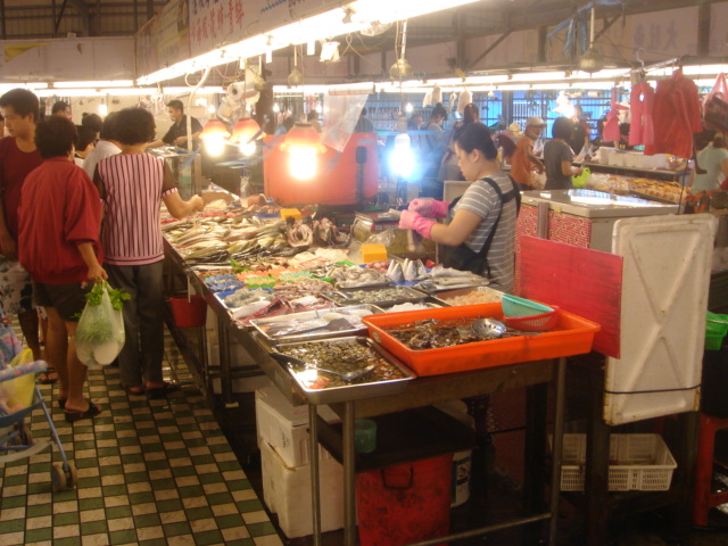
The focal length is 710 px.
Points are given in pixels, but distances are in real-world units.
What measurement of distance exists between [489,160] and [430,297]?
98 centimetres

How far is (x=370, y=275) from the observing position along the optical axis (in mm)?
4609

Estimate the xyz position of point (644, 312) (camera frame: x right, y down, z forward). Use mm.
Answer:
(1291, 181, 3277)

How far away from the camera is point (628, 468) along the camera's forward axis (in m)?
3.55

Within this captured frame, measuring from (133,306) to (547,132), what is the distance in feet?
51.9

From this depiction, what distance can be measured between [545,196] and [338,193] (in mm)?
2574

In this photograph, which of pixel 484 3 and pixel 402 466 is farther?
pixel 484 3

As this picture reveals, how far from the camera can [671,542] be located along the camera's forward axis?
3.69 metres

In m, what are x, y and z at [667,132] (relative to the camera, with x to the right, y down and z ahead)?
(2.32, -1.08, 5.46)

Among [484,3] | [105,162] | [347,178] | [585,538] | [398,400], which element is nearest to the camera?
[398,400]

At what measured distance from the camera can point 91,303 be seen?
444 centimetres

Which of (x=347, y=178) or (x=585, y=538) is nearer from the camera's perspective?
(x=585, y=538)

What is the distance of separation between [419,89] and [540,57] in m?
3.19

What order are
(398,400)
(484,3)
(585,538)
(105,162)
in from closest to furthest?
(398,400)
(585,538)
(105,162)
(484,3)

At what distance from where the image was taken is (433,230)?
4555 millimetres

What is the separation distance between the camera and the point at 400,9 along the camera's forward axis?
355 centimetres

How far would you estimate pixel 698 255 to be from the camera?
11.1 ft

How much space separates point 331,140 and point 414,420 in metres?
3.01

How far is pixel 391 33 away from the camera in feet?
59.7

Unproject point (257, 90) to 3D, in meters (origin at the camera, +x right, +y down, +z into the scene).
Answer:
(-1.02, -1.75, 6.82)

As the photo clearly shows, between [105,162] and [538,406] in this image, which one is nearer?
[538,406]

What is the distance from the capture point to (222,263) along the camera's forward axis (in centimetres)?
543

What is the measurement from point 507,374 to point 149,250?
121 inches
